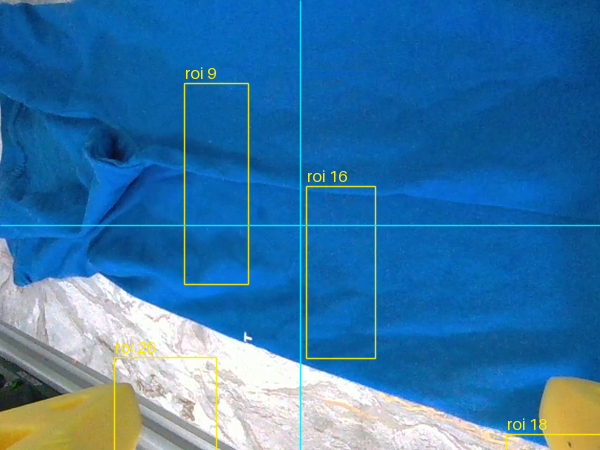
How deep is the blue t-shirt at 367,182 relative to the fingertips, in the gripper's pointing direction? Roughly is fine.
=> 13cm.
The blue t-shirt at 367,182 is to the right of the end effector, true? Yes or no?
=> Yes.
